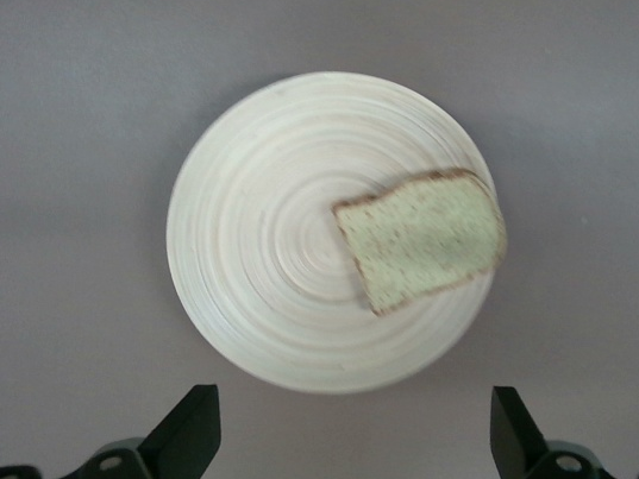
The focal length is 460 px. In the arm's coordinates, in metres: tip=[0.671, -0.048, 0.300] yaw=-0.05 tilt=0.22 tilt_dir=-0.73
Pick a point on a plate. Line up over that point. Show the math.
Plate: pixel (257, 234)
Spot straight below the gripper: (320, 237)
Gap right in the picture ~ -0.058 m
Gap up in the picture ~ 0.007 m
Picture right, in the arm's axes = (cos(yaw), sin(yaw)) = (cos(-0.05), sin(-0.05)) = (0.999, -0.050)
Picture up, in the arm's axes = (-sin(yaw), cos(yaw)) = (0.050, 0.999)
Move = gap right * picture right + gap up * picture up = -0.058 * (0.999, -0.050) + 0.007 * (0.050, 0.999) = (-0.058, 0.010) m
Target = tip + move = (0.671, -0.048) + (-0.058, 0.010) = (0.613, -0.038) m
Distance to move = sqrt((-0.058)**2 + 0.010**2) = 0.059 m
Lined up already (within 0.02 m)? 0.059 >= 0.02, so no
